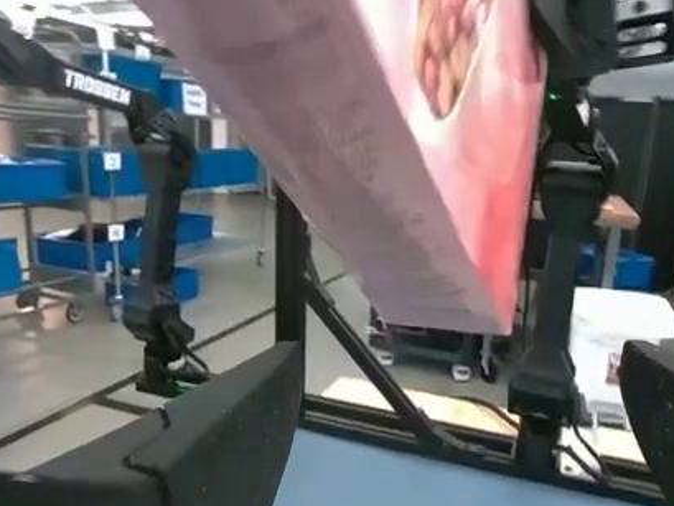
camera range to point (383, 386) = 74 centimeters.
range to point (440, 371) = 290 centimeters.
farther from lens, point (646, 149) or point (5, 404) = Point (646, 149).
point (383, 386) to point (22, 292) dist = 350 centimeters.
